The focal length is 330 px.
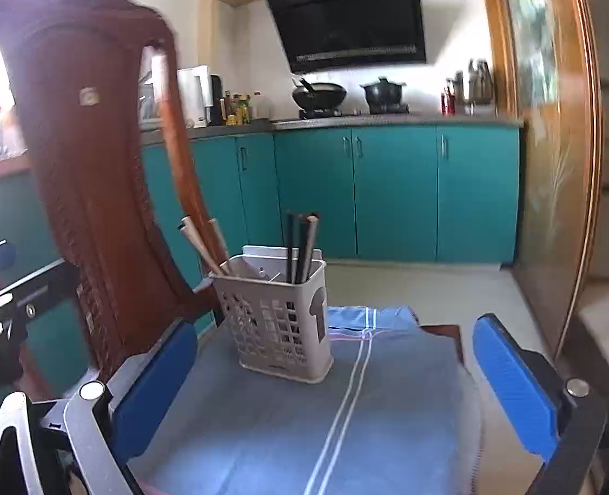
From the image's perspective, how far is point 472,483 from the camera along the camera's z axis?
232 millimetres

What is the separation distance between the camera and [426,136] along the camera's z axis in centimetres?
145.5

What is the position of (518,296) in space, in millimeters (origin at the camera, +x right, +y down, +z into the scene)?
(985, 245, 1302)

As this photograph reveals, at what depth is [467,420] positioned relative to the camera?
312mm

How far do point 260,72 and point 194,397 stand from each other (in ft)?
7.207

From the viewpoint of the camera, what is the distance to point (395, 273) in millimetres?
1694

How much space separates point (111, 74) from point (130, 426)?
46.8 centimetres

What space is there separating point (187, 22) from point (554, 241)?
2243mm

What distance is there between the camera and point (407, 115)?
4.792 feet

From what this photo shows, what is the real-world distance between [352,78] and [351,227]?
986 mm

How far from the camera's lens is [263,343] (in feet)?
1.427

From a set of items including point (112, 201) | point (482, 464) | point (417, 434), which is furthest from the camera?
point (482, 464)

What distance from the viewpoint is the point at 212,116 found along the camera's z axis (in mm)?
1334

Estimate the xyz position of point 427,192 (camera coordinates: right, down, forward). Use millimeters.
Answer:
(607, -267, 1550)

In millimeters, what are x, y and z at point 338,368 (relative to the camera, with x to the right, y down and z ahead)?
(45, 171, 447)

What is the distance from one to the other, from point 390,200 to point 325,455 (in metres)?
1.461

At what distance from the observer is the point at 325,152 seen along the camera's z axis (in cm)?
165.2

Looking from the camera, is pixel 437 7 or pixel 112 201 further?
pixel 437 7

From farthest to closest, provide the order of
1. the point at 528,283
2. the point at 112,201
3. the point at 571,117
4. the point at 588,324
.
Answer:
the point at 528,283 > the point at 588,324 > the point at 571,117 > the point at 112,201

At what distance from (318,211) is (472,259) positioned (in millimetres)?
870

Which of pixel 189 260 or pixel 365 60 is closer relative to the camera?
pixel 189 260

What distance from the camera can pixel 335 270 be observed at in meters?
1.807

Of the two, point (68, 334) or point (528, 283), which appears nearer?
point (68, 334)
